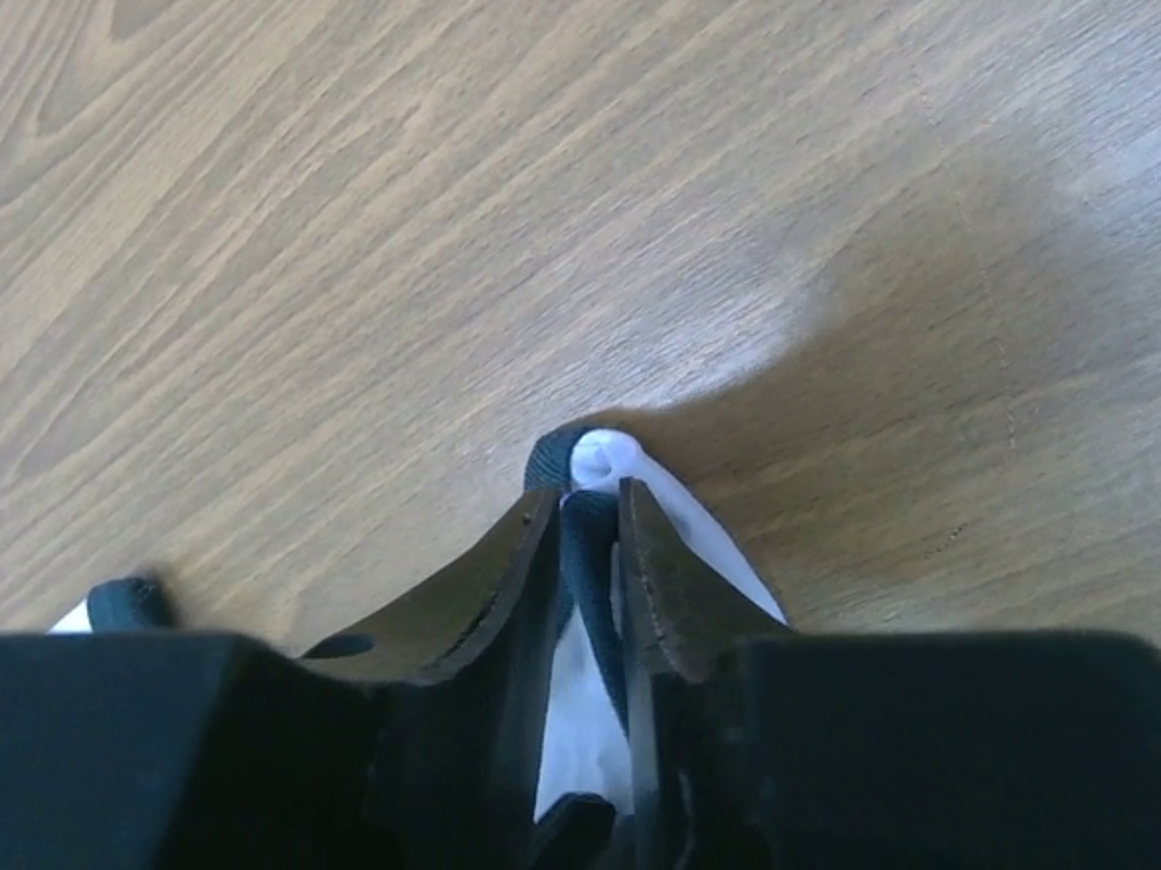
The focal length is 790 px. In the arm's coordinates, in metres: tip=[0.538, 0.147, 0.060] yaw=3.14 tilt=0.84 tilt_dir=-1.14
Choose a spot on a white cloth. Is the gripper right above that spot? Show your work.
White cloth: at (586, 746)
Going straight down, the gripper lands at: (607, 491)
Error right in the image: about -0.014 m
Error up in the image: about -0.065 m
Image right, in the arm's axes = (cos(yaw), sin(yaw)) = (cos(3.14), sin(3.14)) = (-1.000, 0.002)
Image up, in the arm's axes = (-sin(yaw), cos(yaw)) = (-0.002, -1.000)
Move = error right * image right + error up * image up = -0.014 * (-1.000, 0.002) + (-0.065) * (-0.002, -1.000) = (0.014, 0.065) m
Goal = tip + move = (0.538, 0.147) + (0.014, 0.065) = (0.552, 0.212) m
Length of the move = sqrt(0.014^2 + 0.065^2) = 0.066 m
Lined up (within 0.02 m)? 0.066 >= 0.02, so no
